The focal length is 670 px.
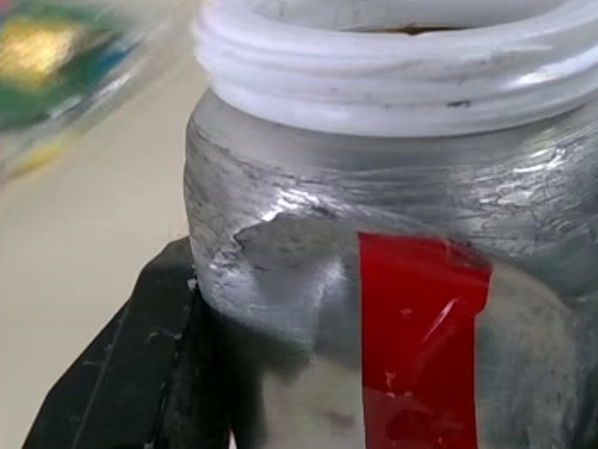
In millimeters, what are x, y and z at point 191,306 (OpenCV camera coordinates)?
(-12, 9, 73)

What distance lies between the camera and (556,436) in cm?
6.8

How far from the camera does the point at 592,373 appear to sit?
6.6 cm

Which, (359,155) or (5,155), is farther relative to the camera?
(5,155)

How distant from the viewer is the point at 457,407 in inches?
2.49

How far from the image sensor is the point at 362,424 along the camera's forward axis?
6.7 centimetres

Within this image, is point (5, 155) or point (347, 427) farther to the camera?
point (5, 155)

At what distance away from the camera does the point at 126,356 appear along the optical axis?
0.223ft

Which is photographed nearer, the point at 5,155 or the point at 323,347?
the point at 323,347

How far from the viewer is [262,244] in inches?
2.55

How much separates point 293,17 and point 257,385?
1.65 inches

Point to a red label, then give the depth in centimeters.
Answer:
(422,363), 6.1 centimeters

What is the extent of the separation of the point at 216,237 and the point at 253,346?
12mm

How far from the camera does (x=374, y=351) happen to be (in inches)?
2.45

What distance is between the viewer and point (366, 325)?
6.2 cm

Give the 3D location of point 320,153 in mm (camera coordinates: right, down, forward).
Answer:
(2, -6, 60)
